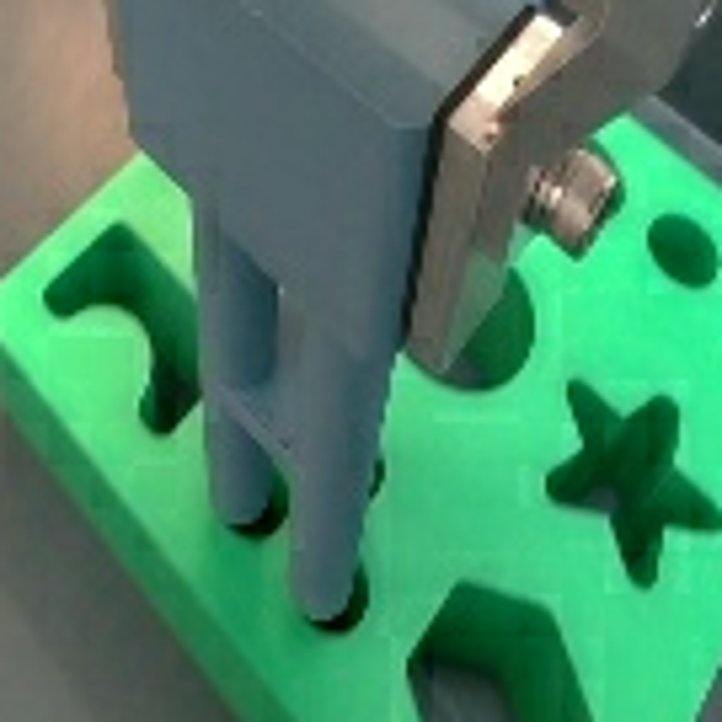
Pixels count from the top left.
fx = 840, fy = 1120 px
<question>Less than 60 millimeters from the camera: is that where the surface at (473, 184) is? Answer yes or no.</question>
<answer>No.</answer>
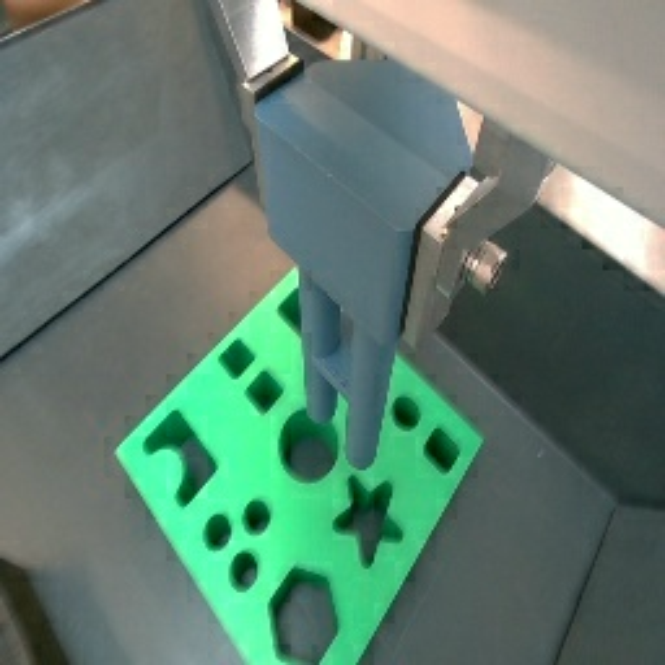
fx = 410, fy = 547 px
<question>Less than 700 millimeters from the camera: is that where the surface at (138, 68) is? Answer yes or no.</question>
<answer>Yes.</answer>
